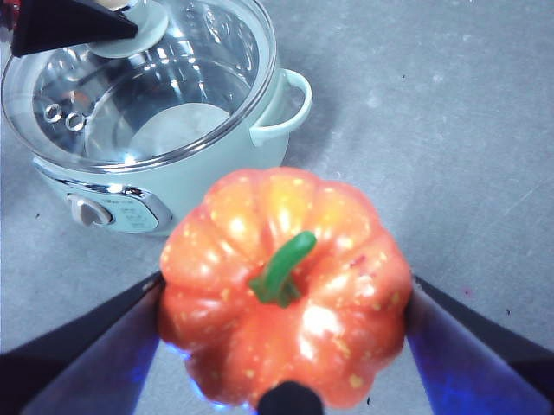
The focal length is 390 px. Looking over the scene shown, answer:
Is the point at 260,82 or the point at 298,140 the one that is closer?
the point at 260,82

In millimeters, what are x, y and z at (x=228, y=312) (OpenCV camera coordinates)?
(-14, 27, 100)

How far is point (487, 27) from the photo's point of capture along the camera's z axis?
526 mm

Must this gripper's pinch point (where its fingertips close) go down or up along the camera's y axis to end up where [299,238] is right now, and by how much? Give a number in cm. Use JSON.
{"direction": "up", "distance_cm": 1.8}

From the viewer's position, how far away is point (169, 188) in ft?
1.033

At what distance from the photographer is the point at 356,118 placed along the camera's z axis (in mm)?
471

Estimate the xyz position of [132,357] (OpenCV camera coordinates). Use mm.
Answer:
(-36, 36, 92)

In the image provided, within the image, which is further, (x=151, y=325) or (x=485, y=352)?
(x=151, y=325)

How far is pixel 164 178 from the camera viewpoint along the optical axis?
30.5cm

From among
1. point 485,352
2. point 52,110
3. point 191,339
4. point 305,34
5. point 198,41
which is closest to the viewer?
point 485,352

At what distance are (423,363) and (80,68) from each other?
44.1 cm

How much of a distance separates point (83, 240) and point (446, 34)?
1.701 feet

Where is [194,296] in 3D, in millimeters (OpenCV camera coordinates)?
(-24, 24, 103)

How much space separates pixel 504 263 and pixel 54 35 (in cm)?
42.6

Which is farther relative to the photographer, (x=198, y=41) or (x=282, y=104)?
(x=198, y=41)

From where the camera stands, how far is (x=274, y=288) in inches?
3.82

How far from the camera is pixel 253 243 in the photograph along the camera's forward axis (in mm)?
105

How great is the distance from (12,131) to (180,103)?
197 millimetres

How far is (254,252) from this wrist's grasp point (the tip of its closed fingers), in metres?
0.034

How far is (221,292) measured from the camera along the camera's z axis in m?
0.100

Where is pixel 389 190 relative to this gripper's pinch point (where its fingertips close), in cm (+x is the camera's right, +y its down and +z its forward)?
(11.3, -4.3, 28.7)

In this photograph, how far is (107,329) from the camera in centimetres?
8.1

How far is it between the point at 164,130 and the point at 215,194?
15.07 inches

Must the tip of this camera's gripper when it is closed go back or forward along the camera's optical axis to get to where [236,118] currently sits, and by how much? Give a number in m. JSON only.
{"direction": "forward", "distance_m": 0.174}

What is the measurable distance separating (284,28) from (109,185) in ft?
1.221

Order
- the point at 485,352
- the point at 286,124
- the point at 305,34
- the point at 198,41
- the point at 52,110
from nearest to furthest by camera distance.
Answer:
the point at 485,352 → the point at 286,124 → the point at 52,110 → the point at 198,41 → the point at 305,34

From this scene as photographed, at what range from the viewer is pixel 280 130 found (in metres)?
0.320
